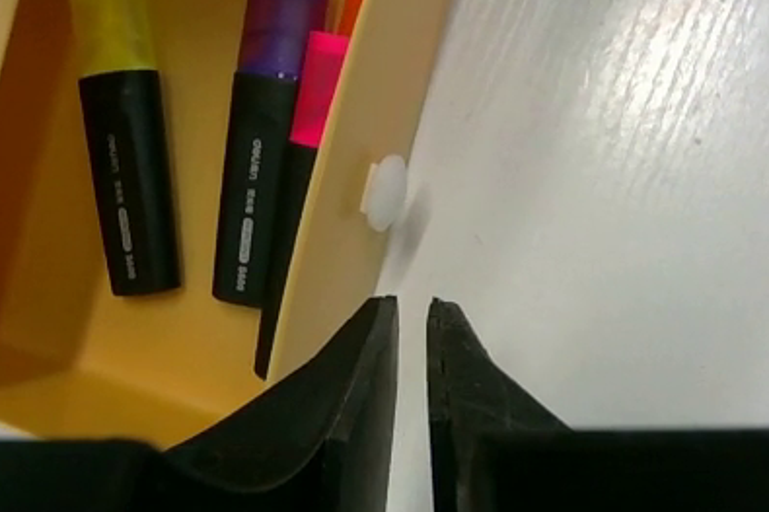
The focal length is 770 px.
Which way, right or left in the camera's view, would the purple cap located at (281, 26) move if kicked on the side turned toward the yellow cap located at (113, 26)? Right
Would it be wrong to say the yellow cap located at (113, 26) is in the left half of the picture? No
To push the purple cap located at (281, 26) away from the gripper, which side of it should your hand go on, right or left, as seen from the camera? Right
